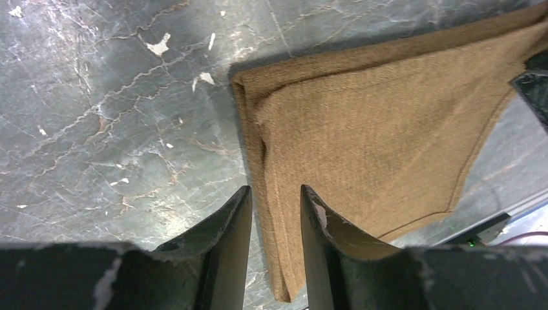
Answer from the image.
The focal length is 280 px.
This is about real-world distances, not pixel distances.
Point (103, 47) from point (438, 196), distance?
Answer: About 0.331 m.
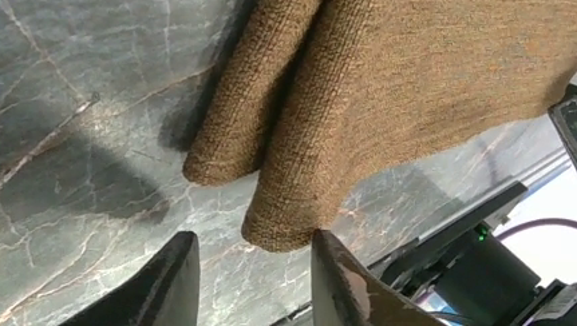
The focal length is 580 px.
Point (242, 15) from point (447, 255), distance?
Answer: About 0.353 m.
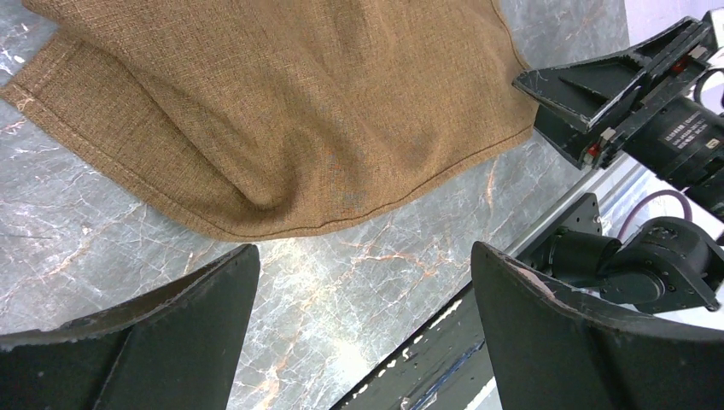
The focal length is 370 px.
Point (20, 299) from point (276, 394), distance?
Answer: About 0.167 m.
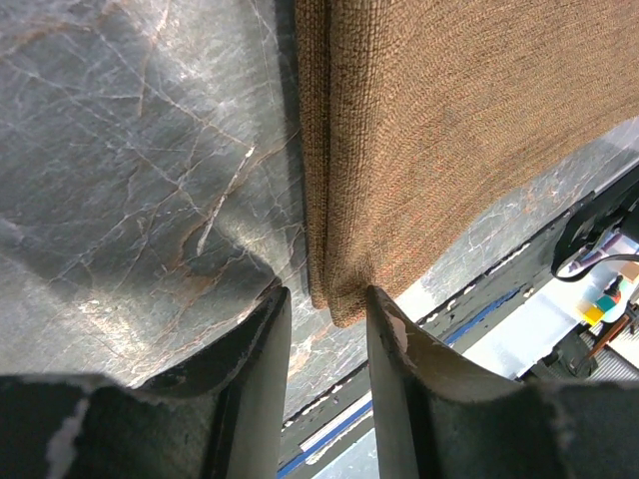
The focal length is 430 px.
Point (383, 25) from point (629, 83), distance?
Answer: About 0.186 m.
